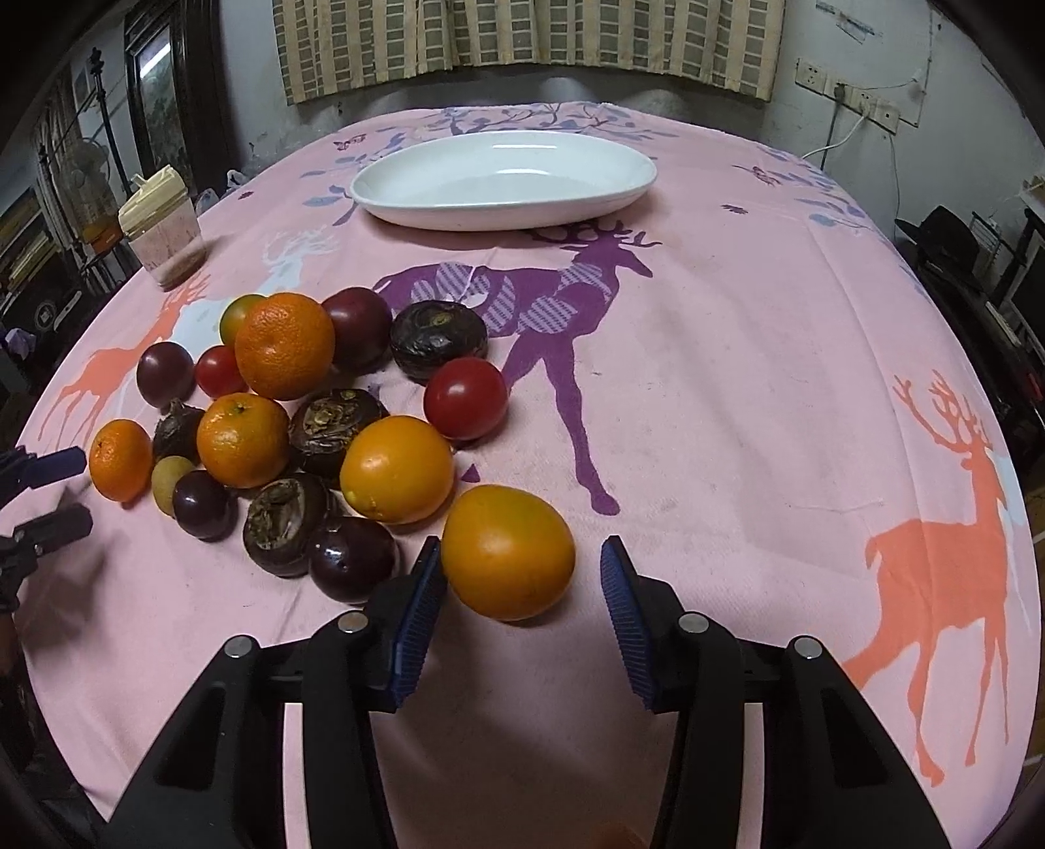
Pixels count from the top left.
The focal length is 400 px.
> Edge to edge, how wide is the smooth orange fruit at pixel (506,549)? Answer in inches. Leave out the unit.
1.5
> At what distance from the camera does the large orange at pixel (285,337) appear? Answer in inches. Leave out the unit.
5.1
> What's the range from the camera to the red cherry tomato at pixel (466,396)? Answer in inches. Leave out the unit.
5.5
